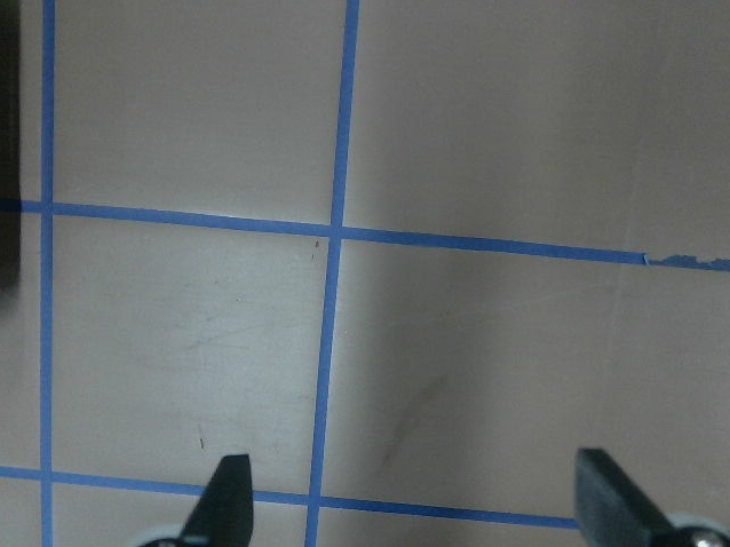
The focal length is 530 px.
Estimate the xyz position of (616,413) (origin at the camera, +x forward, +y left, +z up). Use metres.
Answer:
(0.450, -0.214, -0.120)

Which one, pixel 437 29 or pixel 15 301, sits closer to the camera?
pixel 437 29

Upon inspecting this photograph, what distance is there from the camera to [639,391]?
17.57 inches

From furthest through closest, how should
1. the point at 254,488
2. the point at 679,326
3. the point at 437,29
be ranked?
the point at 254,488, the point at 679,326, the point at 437,29

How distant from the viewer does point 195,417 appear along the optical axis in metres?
0.461

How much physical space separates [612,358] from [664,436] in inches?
3.33

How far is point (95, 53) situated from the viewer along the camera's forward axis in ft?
1.376

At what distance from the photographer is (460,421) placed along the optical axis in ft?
1.492

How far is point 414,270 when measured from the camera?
0.437 metres

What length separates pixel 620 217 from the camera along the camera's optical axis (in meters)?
0.426

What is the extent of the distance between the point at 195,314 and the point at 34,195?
0.163 m

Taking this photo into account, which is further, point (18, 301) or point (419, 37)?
point (18, 301)

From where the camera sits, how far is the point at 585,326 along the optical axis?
1.442 feet

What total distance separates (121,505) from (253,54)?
406 millimetres

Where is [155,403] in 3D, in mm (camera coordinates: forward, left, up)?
(461, 182, -113)

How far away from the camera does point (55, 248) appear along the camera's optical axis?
1.454ft

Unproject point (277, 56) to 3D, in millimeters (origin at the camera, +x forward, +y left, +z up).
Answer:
(416, 69, 170)

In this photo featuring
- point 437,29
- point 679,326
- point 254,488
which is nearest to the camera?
point 437,29

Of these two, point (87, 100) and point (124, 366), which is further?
point (124, 366)

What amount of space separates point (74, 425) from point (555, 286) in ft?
1.412

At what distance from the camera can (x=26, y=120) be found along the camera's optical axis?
1.406ft

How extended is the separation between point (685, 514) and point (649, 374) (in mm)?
135

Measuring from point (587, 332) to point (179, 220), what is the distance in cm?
35.1
